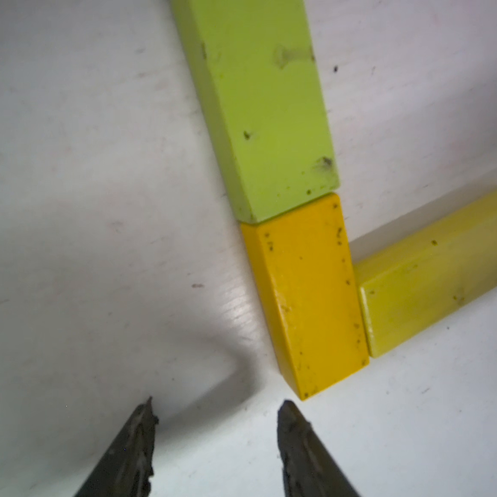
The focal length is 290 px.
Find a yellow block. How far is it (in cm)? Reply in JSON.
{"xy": [460, 257], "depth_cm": 10.2}
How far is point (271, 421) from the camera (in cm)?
11.3
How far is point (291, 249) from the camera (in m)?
0.085
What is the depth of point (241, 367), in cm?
10.5
